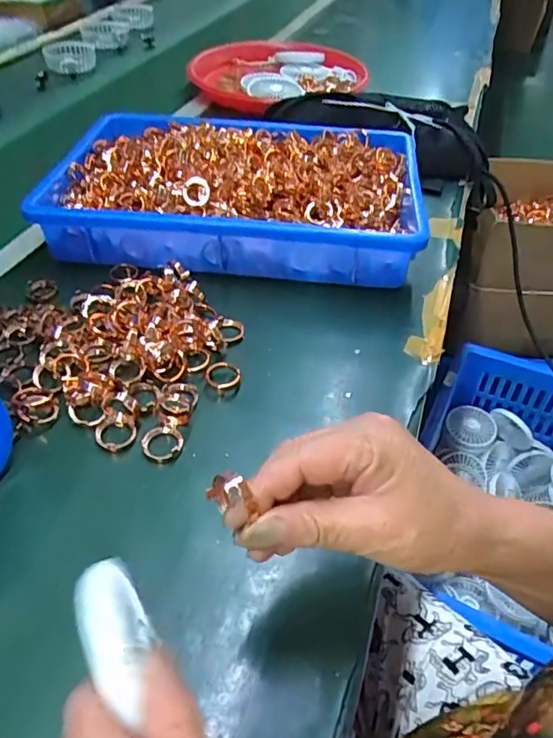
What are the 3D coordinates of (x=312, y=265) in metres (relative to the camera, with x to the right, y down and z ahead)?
(0.032, -0.094, 0.500)

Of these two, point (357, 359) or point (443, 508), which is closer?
point (443, 508)

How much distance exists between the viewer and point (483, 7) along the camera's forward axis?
1.238 metres

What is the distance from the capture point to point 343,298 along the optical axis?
1.700 ft

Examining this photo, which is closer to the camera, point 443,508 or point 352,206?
point 443,508

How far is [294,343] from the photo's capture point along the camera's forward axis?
463 millimetres

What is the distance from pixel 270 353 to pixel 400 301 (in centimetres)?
15.0

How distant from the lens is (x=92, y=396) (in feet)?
1.285

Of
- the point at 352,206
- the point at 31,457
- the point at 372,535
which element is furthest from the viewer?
the point at 352,206

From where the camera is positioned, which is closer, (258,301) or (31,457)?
(31,457)

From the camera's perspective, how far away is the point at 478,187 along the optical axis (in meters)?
0.683

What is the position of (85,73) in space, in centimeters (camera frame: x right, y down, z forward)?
(-32.0, -49.2, 91.9)

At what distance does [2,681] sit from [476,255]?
0.878 meters

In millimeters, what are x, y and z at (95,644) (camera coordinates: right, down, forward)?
(-71, 108, 215)

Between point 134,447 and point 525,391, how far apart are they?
0.762 meters

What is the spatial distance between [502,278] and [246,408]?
0.702m

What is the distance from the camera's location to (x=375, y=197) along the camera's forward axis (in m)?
0.556

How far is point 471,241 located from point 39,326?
0.713m

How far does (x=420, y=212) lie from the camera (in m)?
0.492

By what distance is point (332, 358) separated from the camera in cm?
45.3

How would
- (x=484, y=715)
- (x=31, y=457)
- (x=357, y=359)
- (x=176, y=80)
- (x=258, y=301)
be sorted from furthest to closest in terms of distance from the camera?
1. (x=176, y=80)
2. (x=258, y=301)
3. (x=357, y=359)
4. (x=31, y=457)
5. (x=484, y=715)

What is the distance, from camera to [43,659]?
29.1cm

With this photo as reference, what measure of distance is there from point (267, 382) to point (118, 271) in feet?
0.629
